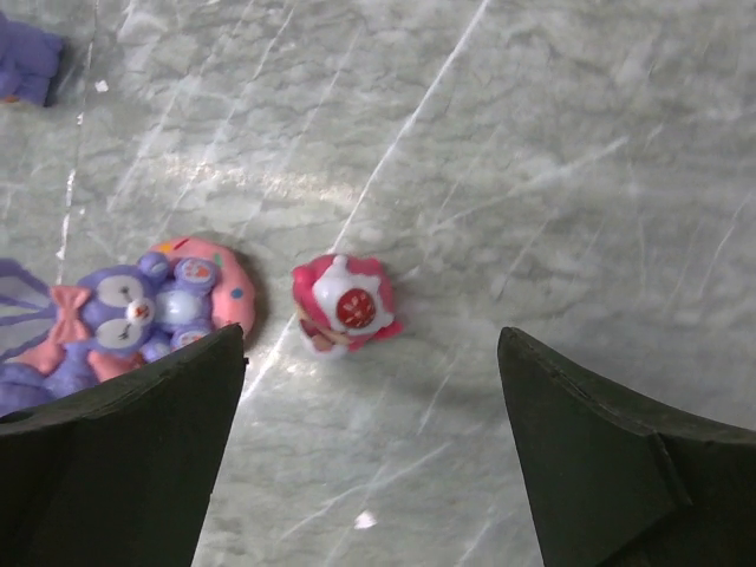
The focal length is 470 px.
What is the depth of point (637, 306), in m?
0.200
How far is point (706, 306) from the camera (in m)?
0.197
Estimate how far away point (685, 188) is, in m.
0.197
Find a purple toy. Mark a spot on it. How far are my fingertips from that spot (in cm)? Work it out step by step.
Where the fingertips would meet: pixel (370, 339), depth: about 14.9 cm
Purple toy: pixel (30, 50), depth: about 20.6 cm
Ahead = object depth - fingertip depth = 20.6 - 14.9 = 5.7 cm
Right of the fingertips: about -15.5 cm
Down from the fingertips: about -12.2 cm
Total distance = sqrt(ahead^2 + right^2 + down^2) = sqrt(5.7^2 + (-15.5)^2 + (-12.2)^2) = 20.5 cm
